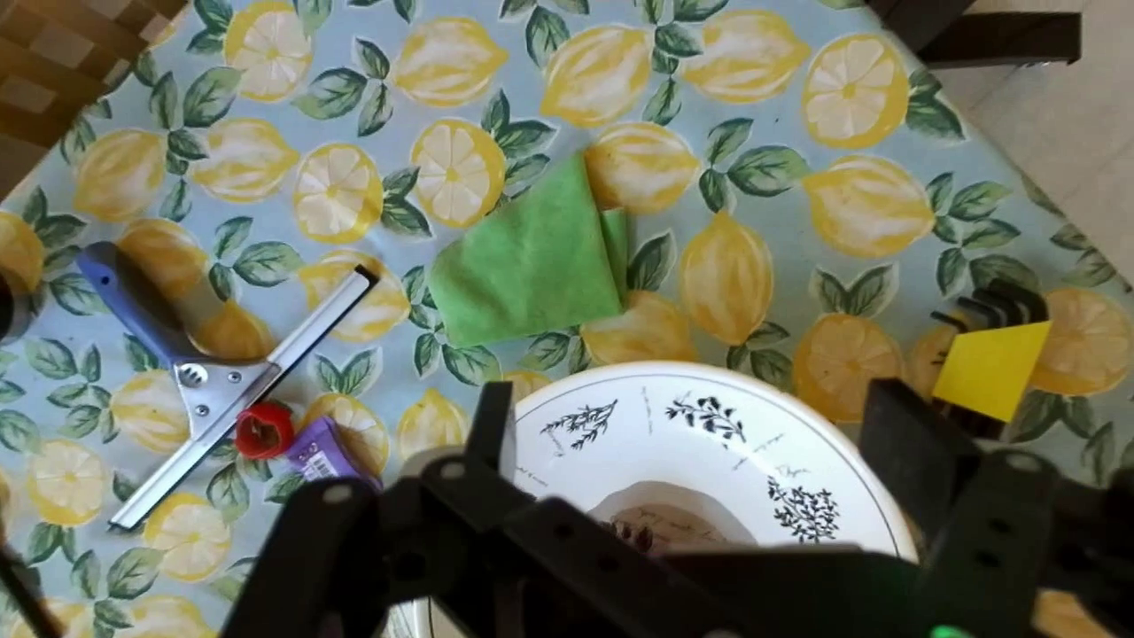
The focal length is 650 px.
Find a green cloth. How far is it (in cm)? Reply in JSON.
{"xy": [525, 280], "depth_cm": 47.8}
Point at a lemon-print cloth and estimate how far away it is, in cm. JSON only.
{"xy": [321, 129], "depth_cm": 50.6}
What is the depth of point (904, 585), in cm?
8.9
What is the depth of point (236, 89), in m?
0.514
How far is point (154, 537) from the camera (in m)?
0.535
